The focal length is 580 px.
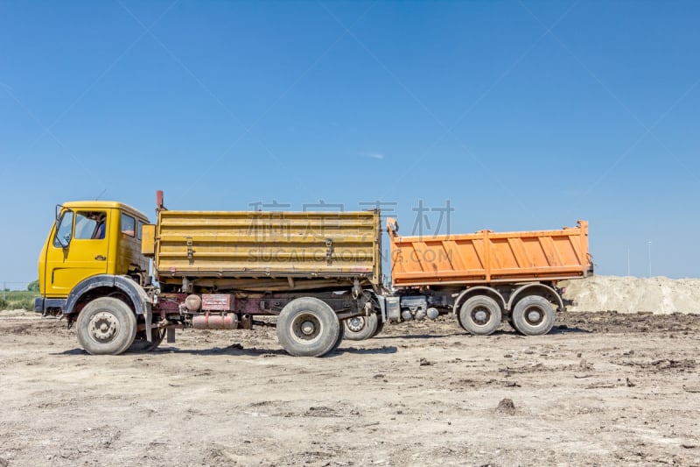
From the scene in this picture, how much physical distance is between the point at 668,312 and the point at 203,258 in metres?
24.3

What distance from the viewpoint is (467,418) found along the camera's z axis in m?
5.91

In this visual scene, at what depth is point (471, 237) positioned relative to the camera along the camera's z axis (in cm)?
1586

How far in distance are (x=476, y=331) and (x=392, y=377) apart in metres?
7.29

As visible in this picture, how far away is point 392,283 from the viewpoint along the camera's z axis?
15.9 meters

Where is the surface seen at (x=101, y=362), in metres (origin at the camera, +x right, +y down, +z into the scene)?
(-4.33, 2.25, 10.19)

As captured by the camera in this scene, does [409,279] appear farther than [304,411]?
Yes

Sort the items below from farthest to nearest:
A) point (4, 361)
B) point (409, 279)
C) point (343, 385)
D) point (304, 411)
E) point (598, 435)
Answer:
point (409, 279)
point (4, 361)
point (343, 385)
point (304, 411)
point (598, 435)

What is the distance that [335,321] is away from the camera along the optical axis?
10.8 meters

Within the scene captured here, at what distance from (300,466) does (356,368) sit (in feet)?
17.5

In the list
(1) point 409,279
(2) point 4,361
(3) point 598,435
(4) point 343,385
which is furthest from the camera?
(1) point 409,279

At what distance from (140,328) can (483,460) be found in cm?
844

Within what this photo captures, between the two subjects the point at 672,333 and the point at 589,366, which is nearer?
the point at 589,366

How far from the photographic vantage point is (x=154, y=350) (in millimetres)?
12156

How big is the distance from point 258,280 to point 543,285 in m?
8.18

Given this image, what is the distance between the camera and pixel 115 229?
36.6 ft

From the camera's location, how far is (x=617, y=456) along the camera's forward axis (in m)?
4.54

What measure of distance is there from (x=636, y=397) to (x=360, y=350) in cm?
622

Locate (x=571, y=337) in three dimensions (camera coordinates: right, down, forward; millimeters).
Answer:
(5655, 2654, 14867)

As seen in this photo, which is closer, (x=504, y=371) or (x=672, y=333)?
(x=504, y=371)

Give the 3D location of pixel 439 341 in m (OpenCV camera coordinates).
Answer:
(2.21, 2.65, 14.34)

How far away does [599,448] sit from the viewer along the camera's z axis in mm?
4777

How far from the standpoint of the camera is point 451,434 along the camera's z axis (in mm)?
5277
